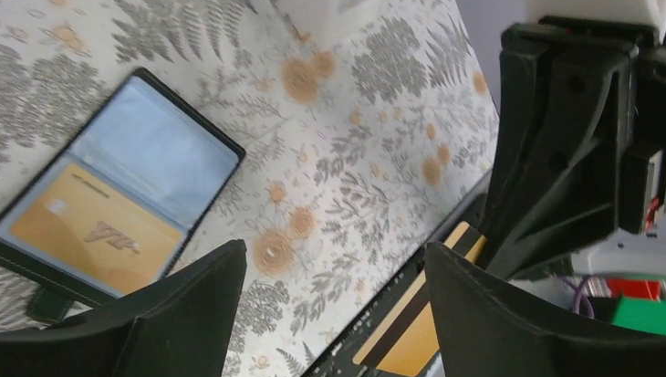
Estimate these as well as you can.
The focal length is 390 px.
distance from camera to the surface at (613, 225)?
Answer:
18.5 cm
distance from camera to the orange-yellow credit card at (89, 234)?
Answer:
25.5 cm
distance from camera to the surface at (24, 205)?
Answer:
23.7 cm
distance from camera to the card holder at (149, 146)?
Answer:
28.6 cm
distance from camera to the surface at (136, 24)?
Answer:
30.1 cm
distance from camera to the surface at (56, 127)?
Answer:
26.0 cm
